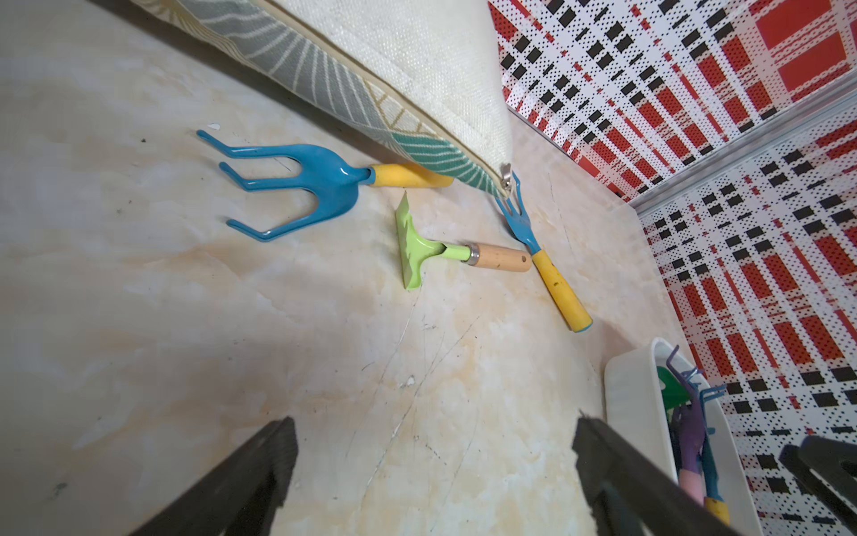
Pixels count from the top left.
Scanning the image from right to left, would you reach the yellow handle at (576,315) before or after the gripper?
before
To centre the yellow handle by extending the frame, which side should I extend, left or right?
right
